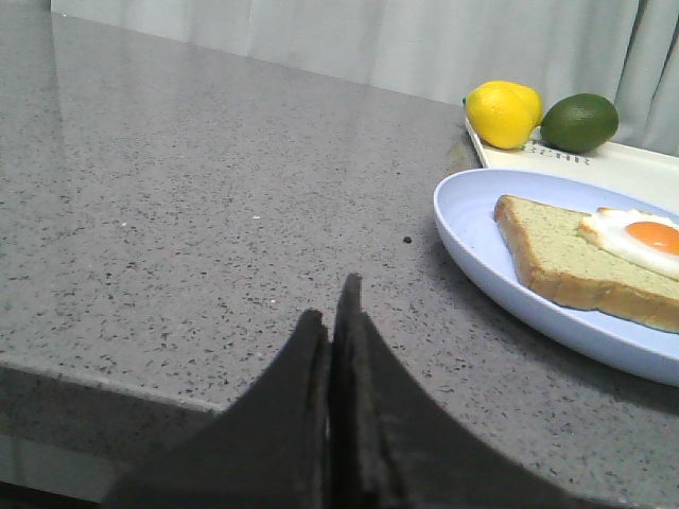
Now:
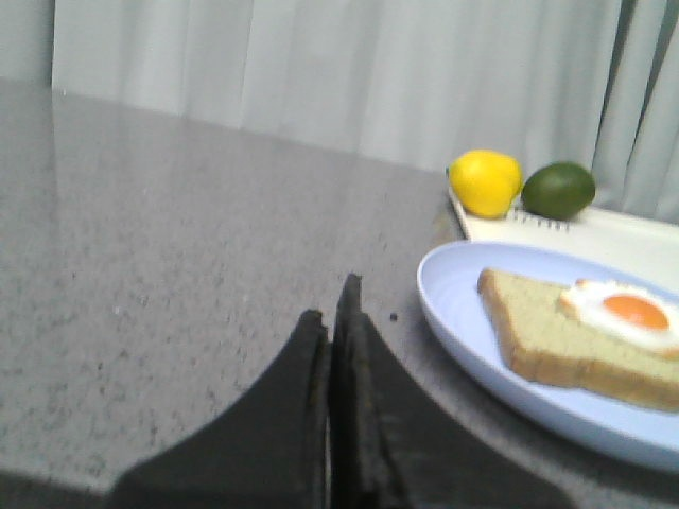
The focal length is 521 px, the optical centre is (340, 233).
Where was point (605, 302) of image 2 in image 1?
[627, 230]
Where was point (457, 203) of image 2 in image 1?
[474, 133]
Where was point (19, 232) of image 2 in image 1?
[22, 147]
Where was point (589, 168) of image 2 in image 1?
[612, 101]
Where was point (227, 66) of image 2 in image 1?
out of view
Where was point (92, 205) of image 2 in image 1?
[96, 124]
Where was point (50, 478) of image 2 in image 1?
[60, 375]
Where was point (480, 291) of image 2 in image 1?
[497, 215]
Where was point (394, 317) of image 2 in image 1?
[407, 240]
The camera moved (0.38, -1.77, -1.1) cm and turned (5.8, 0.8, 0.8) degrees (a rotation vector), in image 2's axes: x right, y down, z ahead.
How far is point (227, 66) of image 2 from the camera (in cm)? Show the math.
Match in image 1: out of view, so can't triangulate
Depth by eye ≈ 74.8 cm
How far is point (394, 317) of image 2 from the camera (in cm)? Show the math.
Match in image 1: (407, 240)
Lens distortion: small
Without the rotation = (407, 240) rotated by (-5.8, -0.8, -0.8) degrees = (400, 292)
Parallax in y = 292 - 317 = -25 px
Pixels from centre = 292 - 233 = 59 px
Depth = (focal length × move down - pixels from centre × move ahead) / parallax = (521 × (-1.77) - 59 × (-1.1)) / (-25) = (-922.17 - (-64.9)) / (-25) = -857.27 / (-25) = 34.3 cm
